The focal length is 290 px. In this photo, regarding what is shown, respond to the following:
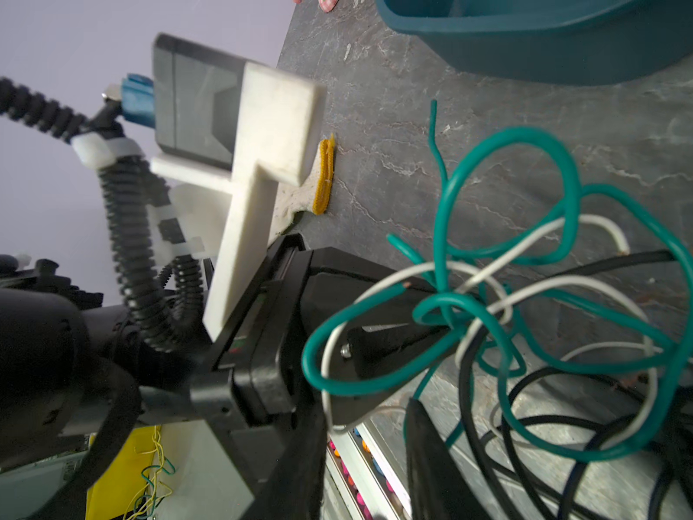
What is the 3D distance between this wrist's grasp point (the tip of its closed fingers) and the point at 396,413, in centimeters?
11.9

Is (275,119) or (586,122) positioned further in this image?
(586,122)

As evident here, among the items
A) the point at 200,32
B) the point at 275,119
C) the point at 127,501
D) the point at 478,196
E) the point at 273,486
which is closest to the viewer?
the point at 273,486

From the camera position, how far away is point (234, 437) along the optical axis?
0.322ft

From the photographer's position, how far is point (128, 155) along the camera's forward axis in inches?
3.69

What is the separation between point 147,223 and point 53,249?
0.50 metres

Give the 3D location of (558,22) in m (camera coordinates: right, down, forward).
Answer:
(0.068, -0.072, 0.087)

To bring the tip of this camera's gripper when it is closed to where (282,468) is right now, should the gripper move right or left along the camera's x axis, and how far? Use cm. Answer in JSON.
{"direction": "left", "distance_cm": 2.0}

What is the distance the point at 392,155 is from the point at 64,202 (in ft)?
1.52

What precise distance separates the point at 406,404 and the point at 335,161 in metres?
0.21

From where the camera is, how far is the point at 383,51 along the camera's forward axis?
0.25 meters

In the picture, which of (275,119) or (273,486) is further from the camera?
(275,119)

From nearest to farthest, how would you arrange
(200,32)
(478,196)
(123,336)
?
(123,336)
(478,196)
(200,32)

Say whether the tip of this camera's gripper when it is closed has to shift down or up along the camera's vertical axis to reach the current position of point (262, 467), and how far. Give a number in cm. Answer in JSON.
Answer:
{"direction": "down", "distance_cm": 2.0}

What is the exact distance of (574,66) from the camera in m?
0.11

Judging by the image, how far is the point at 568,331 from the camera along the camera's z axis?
5.19 inches

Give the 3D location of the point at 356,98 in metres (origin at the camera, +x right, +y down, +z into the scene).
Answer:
(0.010, -0.142, 0.268)

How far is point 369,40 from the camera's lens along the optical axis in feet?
0.86

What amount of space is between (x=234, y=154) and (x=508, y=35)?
0.351 ft

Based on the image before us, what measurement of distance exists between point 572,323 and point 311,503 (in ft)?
0.43

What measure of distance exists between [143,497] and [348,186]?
29.48 inches

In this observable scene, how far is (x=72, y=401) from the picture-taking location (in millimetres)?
112

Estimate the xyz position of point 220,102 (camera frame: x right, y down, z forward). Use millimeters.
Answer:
(-36, -43, 85)

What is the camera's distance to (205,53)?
0.269ft

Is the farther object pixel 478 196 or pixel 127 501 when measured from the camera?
pixel 127 501

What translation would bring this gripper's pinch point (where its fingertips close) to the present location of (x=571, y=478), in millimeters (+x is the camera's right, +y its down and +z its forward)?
(73, 24, 3)

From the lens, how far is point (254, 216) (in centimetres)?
10.1
